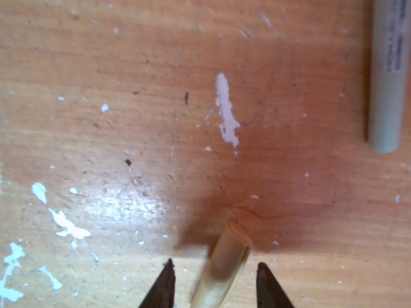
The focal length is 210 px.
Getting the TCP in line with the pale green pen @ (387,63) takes 6.3 centimeters right and 8.2 centimeters up.
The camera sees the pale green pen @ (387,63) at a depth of 7.4 centimeters.
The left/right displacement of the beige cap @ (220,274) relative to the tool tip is 0.3 centimeters right.
